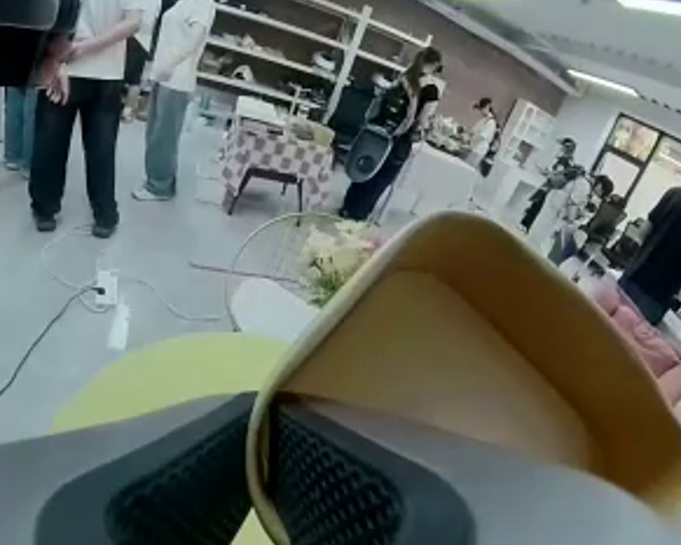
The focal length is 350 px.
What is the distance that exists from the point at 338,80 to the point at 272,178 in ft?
9.407

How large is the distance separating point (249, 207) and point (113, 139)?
1302 mm

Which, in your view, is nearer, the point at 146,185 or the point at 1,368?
the point at 1,368

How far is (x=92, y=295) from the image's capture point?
1412mm

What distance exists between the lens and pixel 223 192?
262.0 centimetres

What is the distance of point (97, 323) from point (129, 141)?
2.312 m

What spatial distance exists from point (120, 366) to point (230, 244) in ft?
5.861

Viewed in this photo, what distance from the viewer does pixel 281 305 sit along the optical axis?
118.4 centimetres

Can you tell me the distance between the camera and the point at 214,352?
24.03 inches

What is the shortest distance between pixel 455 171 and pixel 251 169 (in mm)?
2016

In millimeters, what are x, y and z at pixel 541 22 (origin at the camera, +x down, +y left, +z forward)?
(-3413, -3035, 4082)

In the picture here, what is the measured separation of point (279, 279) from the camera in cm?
217.8

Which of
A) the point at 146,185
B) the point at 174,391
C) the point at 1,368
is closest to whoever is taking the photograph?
the point at 174,391

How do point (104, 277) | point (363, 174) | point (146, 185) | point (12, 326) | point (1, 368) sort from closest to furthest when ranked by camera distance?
point (1, 368) < point (12, 326) < point (104, 277) < point (146, 185) < point (363, 174)

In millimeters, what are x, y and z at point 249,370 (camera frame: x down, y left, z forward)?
(181, 160, 616)

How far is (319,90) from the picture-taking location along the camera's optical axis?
177.35 inches

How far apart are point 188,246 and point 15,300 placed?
103.4 centimetres

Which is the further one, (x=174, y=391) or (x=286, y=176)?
(x=286, y=176)

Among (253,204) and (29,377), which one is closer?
(29,377)

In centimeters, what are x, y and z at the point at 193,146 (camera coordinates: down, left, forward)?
(-129.3, 149.4, 322.9)

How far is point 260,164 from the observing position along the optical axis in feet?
7.445

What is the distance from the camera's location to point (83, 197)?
188.7 cm

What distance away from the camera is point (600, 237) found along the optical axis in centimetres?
564.6
